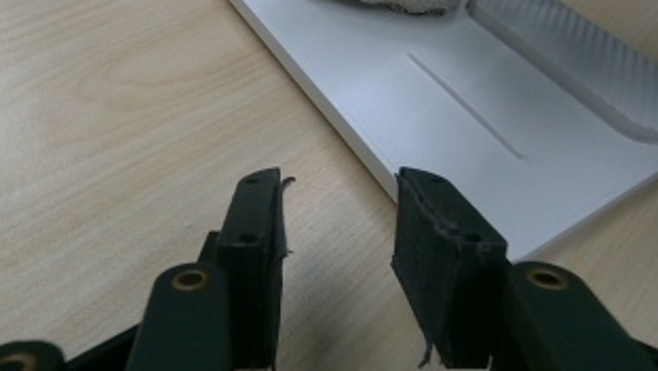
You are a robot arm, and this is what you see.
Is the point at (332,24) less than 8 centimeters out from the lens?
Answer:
no
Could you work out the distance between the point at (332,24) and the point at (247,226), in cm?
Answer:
The distance is about 12.1 centimeters.
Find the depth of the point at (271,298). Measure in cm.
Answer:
7.4 centimeters.
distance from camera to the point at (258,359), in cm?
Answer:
The camera is 7.5 centimeters from the point at (258,359).
